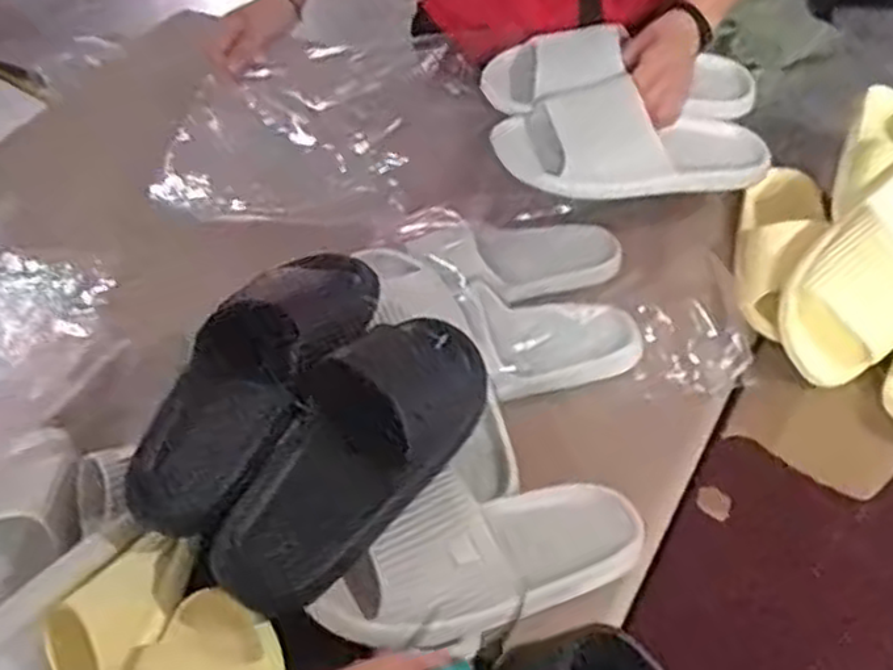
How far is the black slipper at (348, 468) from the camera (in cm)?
68.4
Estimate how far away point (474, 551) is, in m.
0.655
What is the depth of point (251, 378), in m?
0.688
